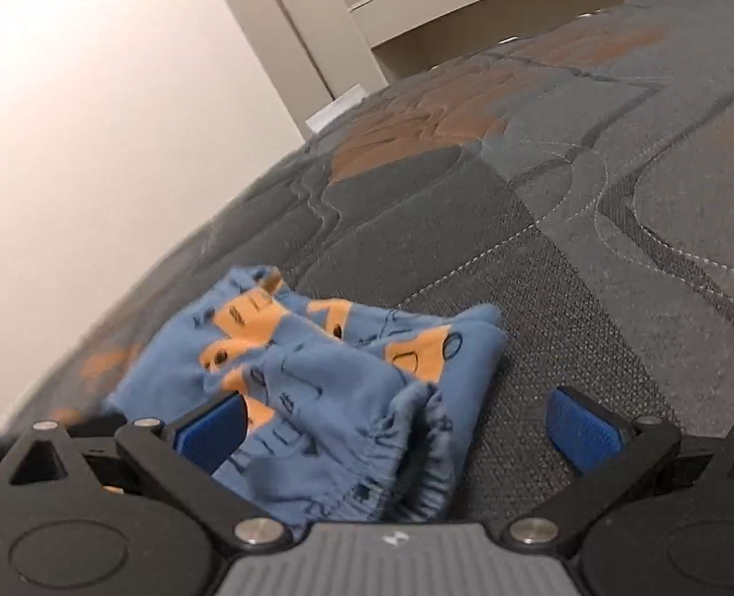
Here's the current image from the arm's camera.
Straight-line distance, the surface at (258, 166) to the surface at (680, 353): 80 inches.
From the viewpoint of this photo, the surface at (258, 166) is 78 inches away.
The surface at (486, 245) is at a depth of 11 inches.
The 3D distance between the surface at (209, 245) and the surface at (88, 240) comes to 41 inches.
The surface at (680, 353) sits 5 inches from the camera.
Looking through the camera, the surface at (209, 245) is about 27 inches away.
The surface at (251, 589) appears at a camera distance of 2 inches.
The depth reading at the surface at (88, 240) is 55 inches.
